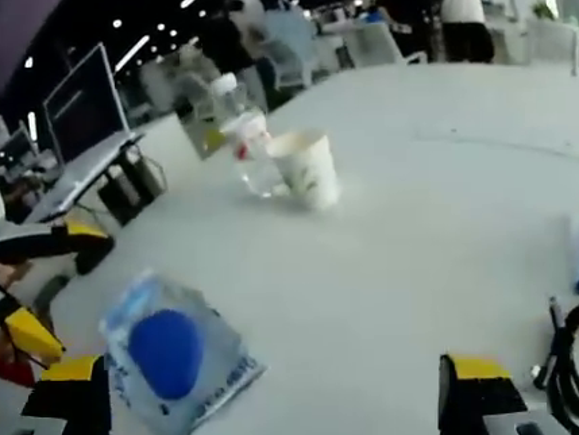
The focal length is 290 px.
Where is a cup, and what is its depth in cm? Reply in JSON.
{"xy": [300, 153], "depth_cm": 27.9}
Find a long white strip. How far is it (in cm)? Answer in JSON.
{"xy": [132, 52], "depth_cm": 384.0}
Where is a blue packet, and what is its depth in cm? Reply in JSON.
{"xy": [180, 362], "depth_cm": 21.4}
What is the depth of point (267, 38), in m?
2.161
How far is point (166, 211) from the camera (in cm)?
49.8
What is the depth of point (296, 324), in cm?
22.0
